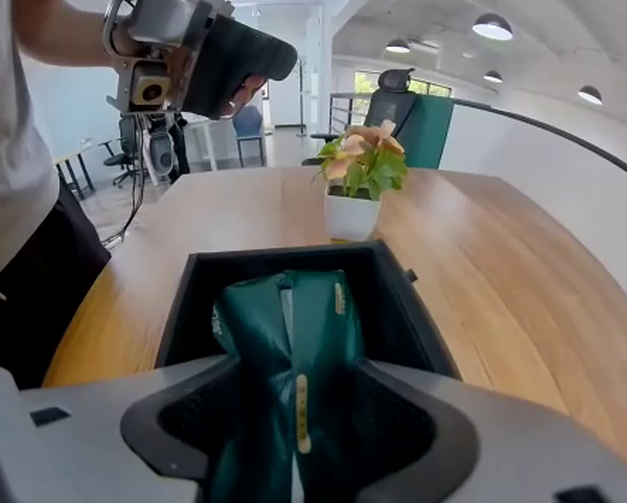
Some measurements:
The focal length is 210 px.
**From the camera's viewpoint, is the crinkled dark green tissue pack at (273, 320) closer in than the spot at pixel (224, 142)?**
Yep.

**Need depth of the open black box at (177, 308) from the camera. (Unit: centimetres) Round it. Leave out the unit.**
10

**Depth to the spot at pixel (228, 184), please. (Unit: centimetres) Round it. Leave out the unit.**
44

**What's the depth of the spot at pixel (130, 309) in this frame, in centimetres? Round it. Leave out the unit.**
19

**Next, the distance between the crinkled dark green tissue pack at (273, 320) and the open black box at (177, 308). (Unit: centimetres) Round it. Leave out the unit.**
5

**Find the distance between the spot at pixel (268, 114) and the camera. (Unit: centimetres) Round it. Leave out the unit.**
384

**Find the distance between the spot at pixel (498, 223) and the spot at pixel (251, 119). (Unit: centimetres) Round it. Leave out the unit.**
297

